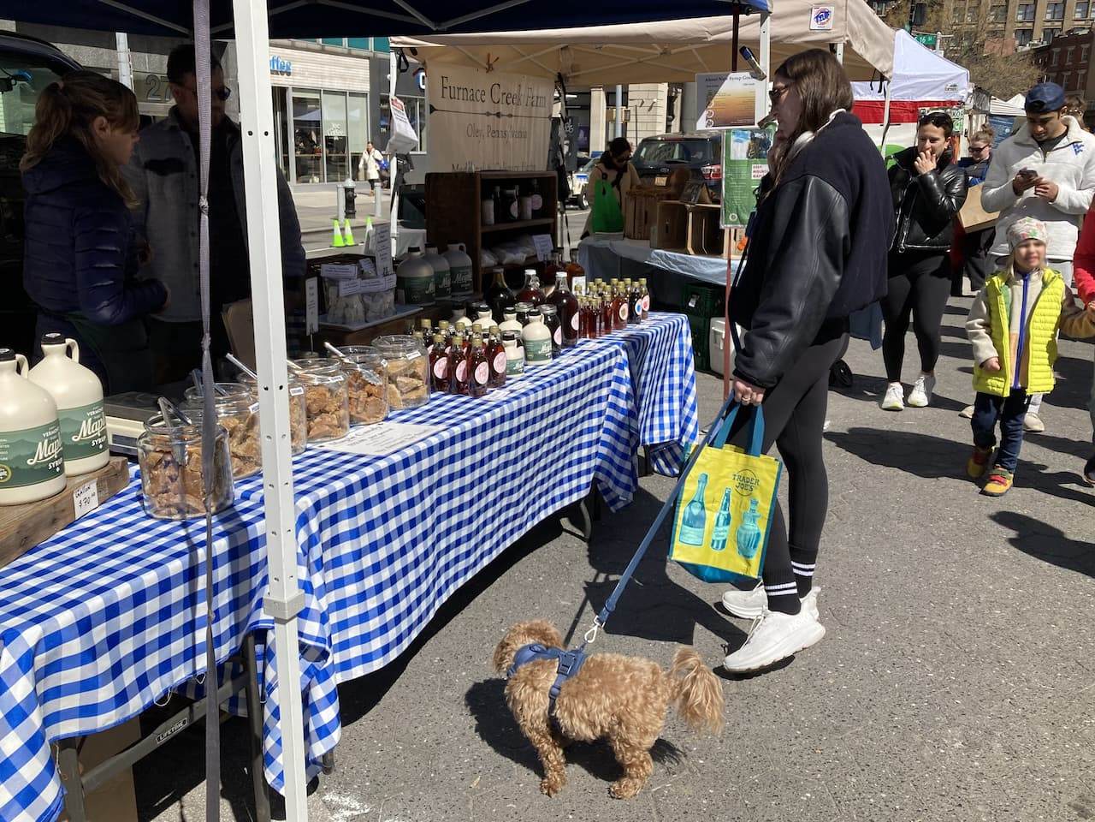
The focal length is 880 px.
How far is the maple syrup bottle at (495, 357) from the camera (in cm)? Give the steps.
Edges: (493, 325), (498, 388)
Actual size ≈ 22.7 cm
Size in pixels = sqrt((498 - 493)^2 + (388 - 325)^2) = 63 px
Depth = focal length * actual size / size in pixels = 880 * 22.7 / 63 = 317.1 cm
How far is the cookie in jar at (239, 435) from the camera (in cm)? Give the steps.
Edges: (194, 385), (254, 474)
Actual size ≈ 28.0 cm
Size in pixels = sqrt((254 - 194)^2 + (474 - 385)^2) = 107 px
Depth = focal length * actual size / size in pixels = 880 * 28.0 / 107 = 230.3 cm
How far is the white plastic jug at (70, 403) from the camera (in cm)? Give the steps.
Edges: (47, 334), (99, 469)
Actual size ≈ 32.5 cm
Size in pixels = sqrt((99 - 47)^2 + (469 - 334)^2) = 145 px
Depth = focal length * actual size / size in pixels = 880 * 32.5 / 145 = 197.2 cm
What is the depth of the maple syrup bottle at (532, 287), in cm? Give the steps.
Edges: (533, 269), (533, 305)
Actual size ≈ 16.8 cm
Size in pixels = 305 - 269 = 36 px
Depth = focal length * actual size / size in pixels = 880 * 16.8 / 36 = 410.7 cm
